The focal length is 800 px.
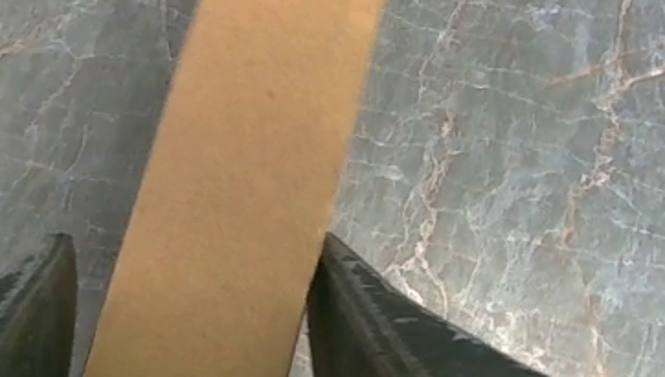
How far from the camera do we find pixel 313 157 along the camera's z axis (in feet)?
0.415

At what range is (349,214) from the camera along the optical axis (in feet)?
0.878

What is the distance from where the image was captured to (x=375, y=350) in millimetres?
96

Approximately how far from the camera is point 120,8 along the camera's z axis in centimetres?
27.1

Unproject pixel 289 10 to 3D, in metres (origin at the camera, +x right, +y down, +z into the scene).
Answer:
(-0.007, -0.030, 0.131)

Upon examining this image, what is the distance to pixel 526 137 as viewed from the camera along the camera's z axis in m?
0.285

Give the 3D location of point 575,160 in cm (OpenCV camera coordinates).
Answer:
(8.1, -1.0, 28.6)

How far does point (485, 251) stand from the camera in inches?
10.75

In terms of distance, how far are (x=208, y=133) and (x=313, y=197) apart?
0.019m

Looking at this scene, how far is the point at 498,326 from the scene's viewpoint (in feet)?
0.878

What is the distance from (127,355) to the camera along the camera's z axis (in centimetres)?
11.4

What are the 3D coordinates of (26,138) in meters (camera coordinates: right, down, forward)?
(-0.102, -0.016, 0.254)

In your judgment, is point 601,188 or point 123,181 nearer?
point 123,181

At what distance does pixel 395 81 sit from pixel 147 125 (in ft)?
0.286

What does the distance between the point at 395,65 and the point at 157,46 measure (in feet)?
0.274

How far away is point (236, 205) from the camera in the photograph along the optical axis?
12.2 centimetres

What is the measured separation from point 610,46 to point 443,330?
22.5 cm

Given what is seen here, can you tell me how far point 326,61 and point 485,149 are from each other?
6.31 inches

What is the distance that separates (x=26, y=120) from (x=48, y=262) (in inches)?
5.91

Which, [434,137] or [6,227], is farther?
[434,137]
